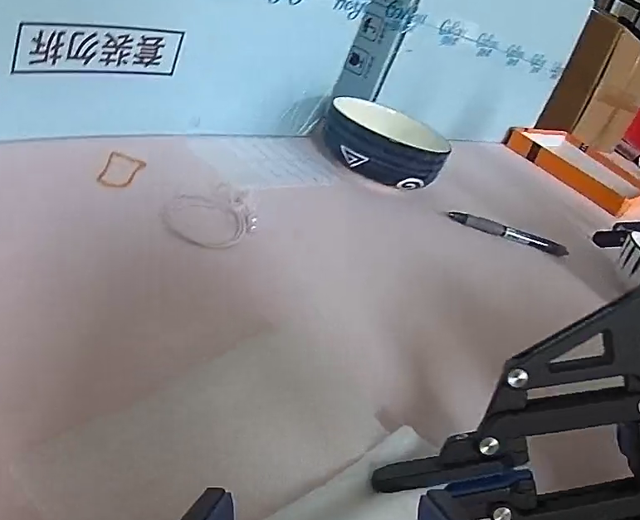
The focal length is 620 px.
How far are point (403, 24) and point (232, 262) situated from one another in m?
0.367

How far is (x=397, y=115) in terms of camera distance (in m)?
0.599

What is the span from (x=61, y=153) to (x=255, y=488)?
28.9cm

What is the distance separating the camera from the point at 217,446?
23.4 centimetres

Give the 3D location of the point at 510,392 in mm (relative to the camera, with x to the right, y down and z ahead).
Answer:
(71, 48, 220)

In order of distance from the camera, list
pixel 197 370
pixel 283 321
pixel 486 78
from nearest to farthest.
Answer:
1. pixel 197 370
2. pixel 283 321
3. pixel 486 78

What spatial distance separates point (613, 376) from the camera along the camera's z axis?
21.1cm

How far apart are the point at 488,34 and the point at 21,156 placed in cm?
55.9

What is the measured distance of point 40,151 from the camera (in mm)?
399

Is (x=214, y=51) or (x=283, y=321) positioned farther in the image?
(x=214, y=51)

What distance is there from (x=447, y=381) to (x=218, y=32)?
1.039ft

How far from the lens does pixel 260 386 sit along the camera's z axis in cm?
27.3

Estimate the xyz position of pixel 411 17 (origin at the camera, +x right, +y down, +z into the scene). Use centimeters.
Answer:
(9.1, -25.0, 59.6)

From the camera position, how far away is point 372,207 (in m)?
0.501

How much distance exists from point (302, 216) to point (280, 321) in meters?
0.133

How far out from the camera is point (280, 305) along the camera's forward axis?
0.336 meters

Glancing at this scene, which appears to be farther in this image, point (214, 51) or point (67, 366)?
point (214, 51)

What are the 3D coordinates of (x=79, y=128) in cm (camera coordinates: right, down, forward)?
(-17.6, -10.2, 43.2)

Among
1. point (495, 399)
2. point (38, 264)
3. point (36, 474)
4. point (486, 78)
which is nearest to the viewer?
point (36, 474)

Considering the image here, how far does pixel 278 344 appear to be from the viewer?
0.305 m

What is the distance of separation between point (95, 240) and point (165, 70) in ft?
0.605

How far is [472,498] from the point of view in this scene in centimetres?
22.1

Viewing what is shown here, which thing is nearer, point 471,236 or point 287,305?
point 287,305
